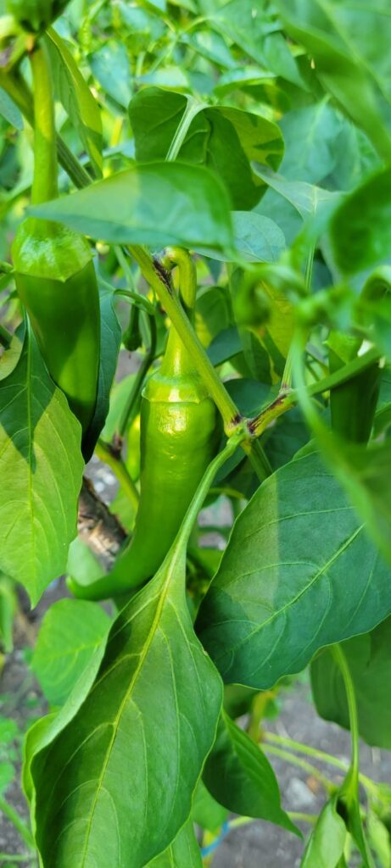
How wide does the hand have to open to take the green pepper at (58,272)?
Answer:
The width of the green pepper at (58,272) is 2.7 centimeters.
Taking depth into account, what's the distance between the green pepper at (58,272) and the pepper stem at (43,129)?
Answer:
distance from the green pepper at (58,272) to the pepper stem at (43,129) is roughly 4.8 centimeters
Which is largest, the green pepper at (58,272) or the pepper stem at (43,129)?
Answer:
Between the green pepper at (58,272) and the pepper stem at (43,129), the physically larger object is the green pepper.
